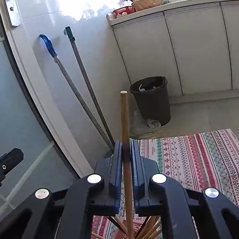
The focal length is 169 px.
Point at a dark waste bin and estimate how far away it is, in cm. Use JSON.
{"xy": [151, 99], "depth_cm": 105.4}
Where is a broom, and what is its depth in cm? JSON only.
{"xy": [69, 81], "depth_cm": 66.3}
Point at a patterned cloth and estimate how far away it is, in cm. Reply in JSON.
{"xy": [211, 165], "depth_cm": 44.5}
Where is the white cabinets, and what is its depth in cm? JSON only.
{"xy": [198, 47], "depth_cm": 103.5}
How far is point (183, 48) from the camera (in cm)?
107.7
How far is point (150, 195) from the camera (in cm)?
7.3
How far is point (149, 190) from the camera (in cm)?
7.6
